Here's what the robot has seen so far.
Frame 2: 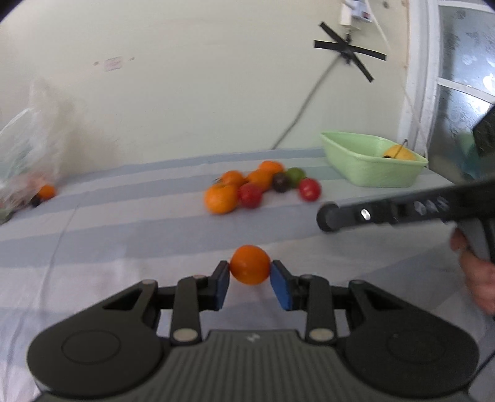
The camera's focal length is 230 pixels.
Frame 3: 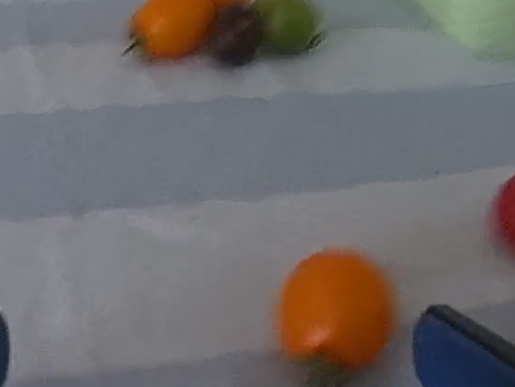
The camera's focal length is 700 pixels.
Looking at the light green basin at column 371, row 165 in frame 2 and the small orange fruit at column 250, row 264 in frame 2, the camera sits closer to the small orange fruit.
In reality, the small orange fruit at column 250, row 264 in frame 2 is 3 cm wide.
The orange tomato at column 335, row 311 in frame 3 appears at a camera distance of 16 cm.
